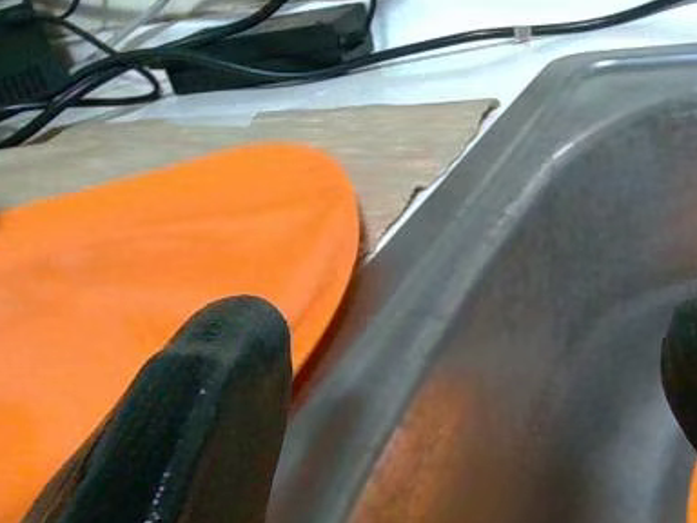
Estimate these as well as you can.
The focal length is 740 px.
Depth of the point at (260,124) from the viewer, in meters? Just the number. 0.401
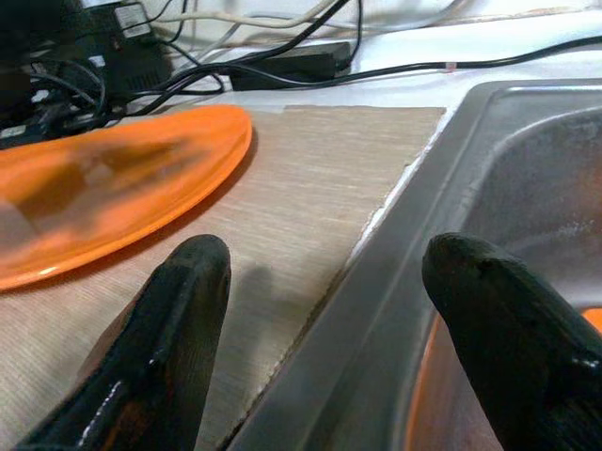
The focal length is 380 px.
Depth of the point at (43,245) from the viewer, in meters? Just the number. 0.194
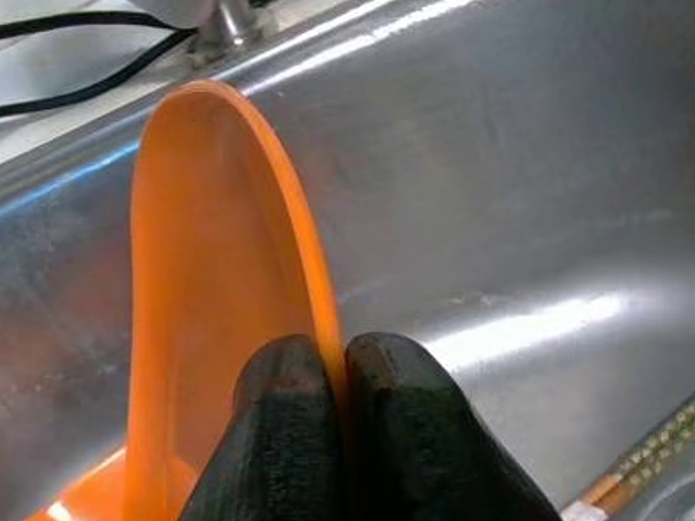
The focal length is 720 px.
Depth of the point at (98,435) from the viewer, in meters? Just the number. 0.351
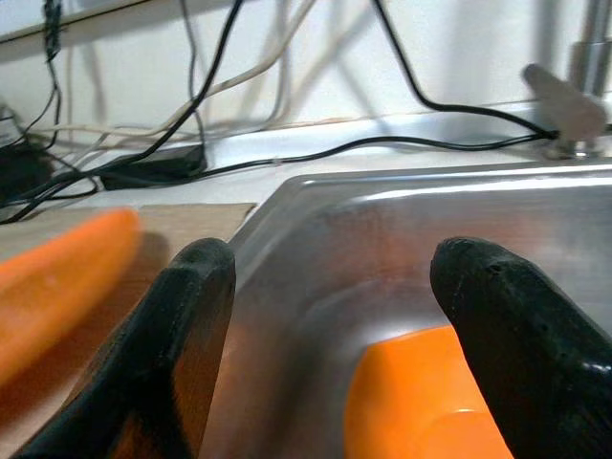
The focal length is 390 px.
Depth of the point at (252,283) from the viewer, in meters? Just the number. 0.279
